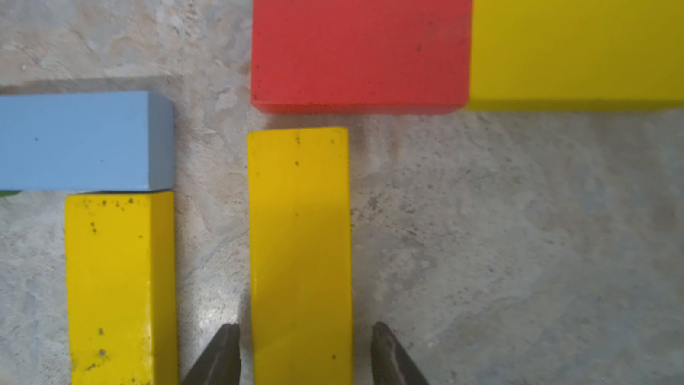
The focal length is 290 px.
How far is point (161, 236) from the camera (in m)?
0.096
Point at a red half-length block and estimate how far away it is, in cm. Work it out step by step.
Pixel: (358, 52)
Edges: (252, 50), (470, 51)
Apparent span = sqrt((470 - 252)^2 + (51 - 50)^2) = 218 px
Real span ≈ 6.1 cm
Depth = focal length * real span / apparent span = 290 * 6.1 / 218 = 8.1 cm
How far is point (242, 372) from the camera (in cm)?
10.3
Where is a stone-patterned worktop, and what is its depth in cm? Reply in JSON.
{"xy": [529, 253], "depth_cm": 9.2}
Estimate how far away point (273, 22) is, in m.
0.085
